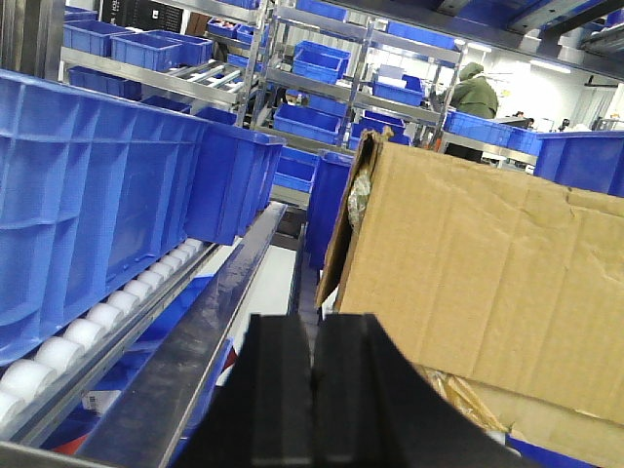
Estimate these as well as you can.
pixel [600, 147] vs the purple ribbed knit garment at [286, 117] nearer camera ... Can't see any purple ribbed knit garment.
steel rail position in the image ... [205, 331]
